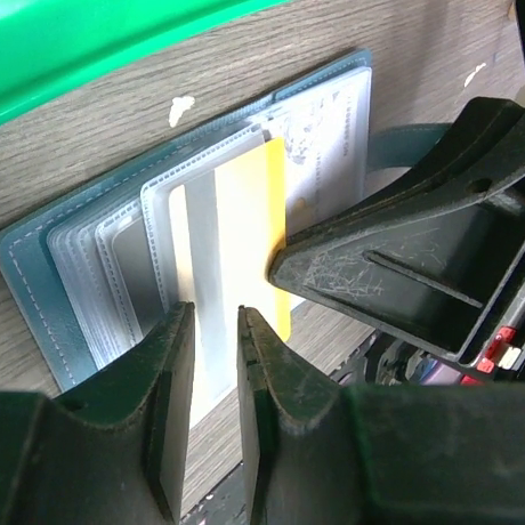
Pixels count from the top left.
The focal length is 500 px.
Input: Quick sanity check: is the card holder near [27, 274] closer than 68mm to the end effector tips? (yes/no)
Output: yes
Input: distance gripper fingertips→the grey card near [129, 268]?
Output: Looks like 2.9cm.
